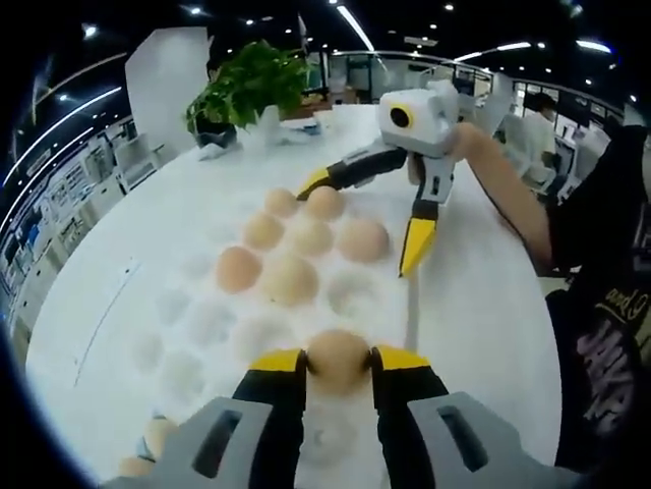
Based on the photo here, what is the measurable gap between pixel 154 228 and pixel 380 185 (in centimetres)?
42.8

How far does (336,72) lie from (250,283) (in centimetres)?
571.9

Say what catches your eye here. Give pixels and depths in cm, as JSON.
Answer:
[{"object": "white egg tray", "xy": [193, 326], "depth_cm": 14.1}, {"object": "potted plant", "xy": [249, 86], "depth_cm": 39.4}, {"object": "tan egg", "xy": [338, 351], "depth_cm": 9.7}]

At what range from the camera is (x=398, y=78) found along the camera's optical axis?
397.4cm

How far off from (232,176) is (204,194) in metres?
0.079

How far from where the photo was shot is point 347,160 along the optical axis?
0.250 m

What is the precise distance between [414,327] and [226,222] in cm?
24.1

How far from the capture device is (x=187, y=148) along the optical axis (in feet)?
7.413

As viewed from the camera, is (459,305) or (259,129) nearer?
(459,305)

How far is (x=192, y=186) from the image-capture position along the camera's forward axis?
437mm

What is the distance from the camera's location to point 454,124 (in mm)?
172

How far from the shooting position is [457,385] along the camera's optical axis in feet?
0.399

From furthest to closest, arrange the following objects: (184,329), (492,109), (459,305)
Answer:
1. (492,109)
2. (459,305)
3. (184,329)

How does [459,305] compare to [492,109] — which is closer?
[459,305]

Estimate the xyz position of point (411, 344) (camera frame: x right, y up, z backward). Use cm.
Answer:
(6.3, -7.8, -15.4)

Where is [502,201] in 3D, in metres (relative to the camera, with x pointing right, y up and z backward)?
(0.234, 0.065, -0.225)

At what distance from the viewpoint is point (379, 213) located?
0.767 feet

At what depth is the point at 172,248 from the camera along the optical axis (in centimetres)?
26.6
